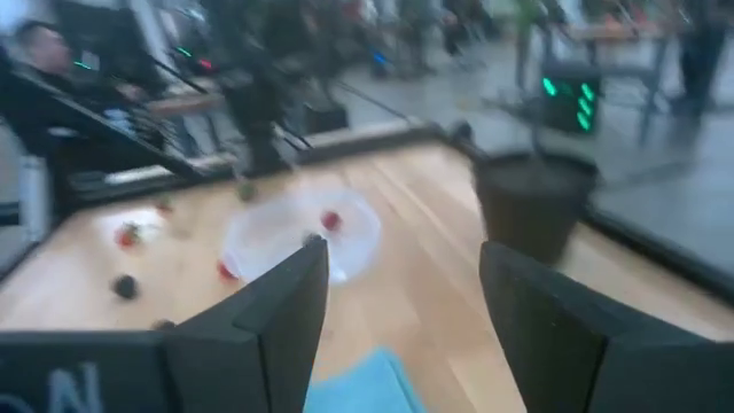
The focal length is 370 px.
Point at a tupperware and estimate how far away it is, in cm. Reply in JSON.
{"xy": [301, 234], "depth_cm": 48.6}
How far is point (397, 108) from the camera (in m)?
3.81
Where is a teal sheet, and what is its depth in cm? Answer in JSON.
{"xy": [367, 384], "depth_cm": 25.4}
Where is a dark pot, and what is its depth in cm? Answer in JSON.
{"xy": [533, 205], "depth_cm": 33.6}
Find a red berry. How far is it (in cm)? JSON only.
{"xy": [333, 220], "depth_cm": 49.0}
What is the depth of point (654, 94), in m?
2.66
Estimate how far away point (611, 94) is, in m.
3.12
